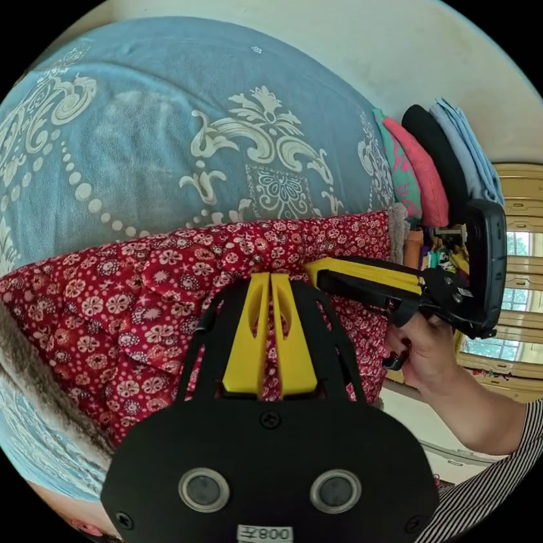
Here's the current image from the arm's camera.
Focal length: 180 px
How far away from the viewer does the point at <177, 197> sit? around 7.2 in
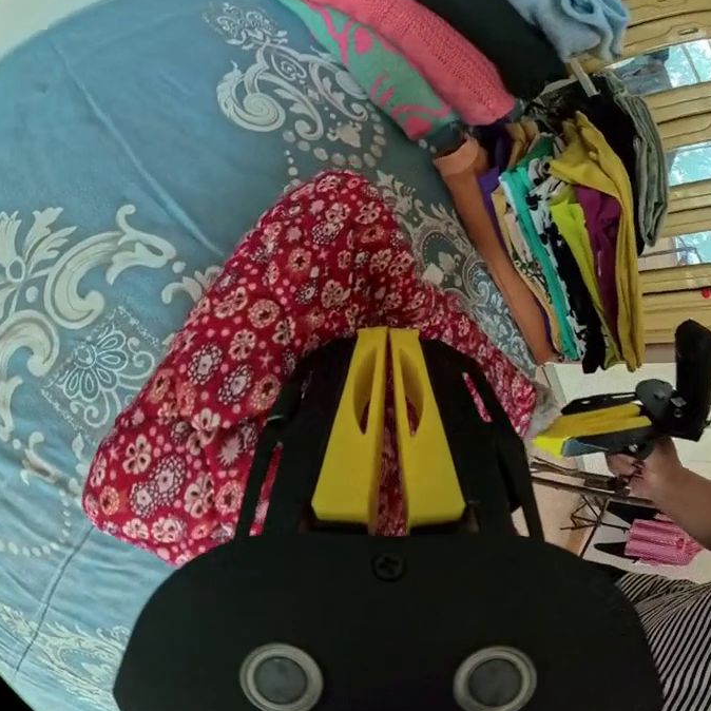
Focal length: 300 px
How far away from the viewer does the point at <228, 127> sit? around 10.4 in
